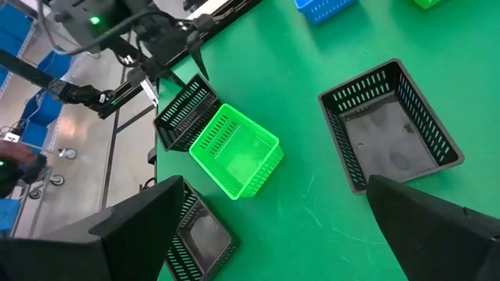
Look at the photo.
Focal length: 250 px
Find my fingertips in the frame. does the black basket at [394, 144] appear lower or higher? higher
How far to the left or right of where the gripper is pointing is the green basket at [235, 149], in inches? 1.6 to the left
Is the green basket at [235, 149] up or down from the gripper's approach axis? down
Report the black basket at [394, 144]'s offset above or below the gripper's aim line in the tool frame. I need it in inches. 2.5 down
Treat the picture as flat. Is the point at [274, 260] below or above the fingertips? below
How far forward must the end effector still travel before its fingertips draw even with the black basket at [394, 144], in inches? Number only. 8.4
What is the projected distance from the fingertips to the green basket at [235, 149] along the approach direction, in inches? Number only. 13.7
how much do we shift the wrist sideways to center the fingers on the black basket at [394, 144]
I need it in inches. 7.0 to the right
